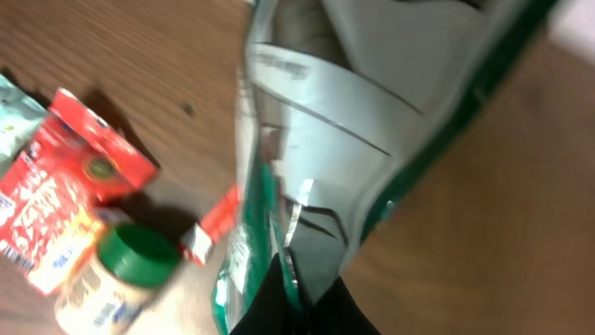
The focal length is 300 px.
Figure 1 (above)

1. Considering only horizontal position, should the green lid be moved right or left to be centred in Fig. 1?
Right.
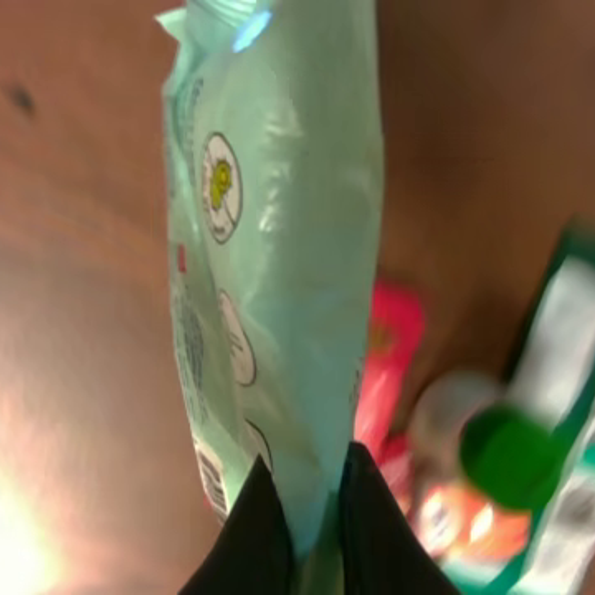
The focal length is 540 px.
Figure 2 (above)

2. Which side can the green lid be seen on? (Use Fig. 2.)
Right.
